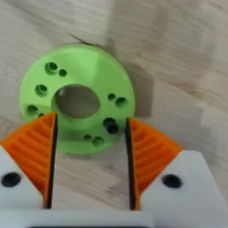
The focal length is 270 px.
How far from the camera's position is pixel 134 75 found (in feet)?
0.699

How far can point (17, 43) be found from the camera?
200 millimetres

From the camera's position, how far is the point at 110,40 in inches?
7.92

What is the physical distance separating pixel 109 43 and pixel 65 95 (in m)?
0.054

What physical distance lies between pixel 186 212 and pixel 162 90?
4.60 inches

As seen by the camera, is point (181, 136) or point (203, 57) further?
point (181, 136)

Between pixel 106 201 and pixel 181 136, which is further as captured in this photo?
pixel 106 201

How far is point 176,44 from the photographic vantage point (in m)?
0.204

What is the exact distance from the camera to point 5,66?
0.207 m

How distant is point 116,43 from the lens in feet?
0.663

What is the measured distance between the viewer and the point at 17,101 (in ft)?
0.724

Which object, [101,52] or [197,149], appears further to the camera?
[197,149]

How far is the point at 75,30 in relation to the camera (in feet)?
0.648

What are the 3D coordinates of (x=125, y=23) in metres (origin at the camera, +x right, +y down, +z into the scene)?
(0.009, -0.066, 0.196)

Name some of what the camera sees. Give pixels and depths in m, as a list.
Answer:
- bright green disc [76,99]: 0.218 m

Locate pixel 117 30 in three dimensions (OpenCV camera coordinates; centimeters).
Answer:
(0.3, -6.2, 19.8)

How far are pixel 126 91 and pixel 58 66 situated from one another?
0.173 feet

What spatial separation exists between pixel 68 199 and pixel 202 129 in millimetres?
145
